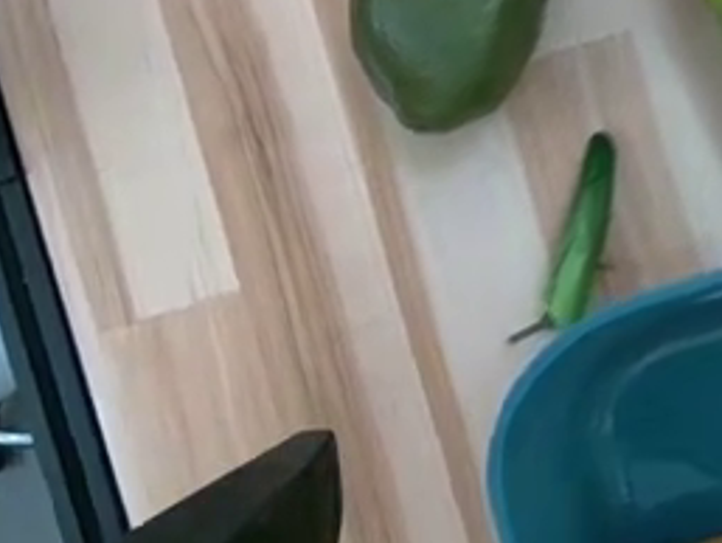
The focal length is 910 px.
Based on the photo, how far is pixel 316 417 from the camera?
264 mm

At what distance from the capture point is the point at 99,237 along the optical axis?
0.28 meters

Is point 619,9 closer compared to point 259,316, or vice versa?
point 619,9

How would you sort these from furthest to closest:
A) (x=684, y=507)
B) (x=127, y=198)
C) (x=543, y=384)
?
(x=127, y=198) > (x=684, y=507) > (x=543, y=384)

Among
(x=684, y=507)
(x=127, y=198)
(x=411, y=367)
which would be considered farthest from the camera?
(x=127, y=198)

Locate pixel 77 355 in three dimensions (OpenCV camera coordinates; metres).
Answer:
(-0.082, 0.025, 0.286)

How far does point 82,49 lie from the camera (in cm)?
28.3

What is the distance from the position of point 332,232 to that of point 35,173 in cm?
9.2

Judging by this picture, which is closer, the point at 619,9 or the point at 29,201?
the point at 619,9

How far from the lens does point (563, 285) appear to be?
0.766ft

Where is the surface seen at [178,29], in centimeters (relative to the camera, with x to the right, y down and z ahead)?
(-5.0, -6.8, 27.5)

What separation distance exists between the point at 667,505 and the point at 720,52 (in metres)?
0.12

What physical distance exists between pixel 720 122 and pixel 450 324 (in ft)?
0.30

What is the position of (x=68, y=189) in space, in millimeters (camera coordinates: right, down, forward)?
(-83, -23, 285)

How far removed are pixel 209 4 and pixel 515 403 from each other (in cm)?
16.1

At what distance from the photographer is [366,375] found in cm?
26.0

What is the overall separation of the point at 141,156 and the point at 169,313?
0.05 m

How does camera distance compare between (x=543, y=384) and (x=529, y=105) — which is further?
(x=529, y=105)

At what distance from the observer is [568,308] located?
9.17 inches

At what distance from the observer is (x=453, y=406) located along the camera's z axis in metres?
0.25

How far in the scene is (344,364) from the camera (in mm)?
261

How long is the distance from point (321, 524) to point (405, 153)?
0.17m

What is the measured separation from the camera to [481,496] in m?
0.25
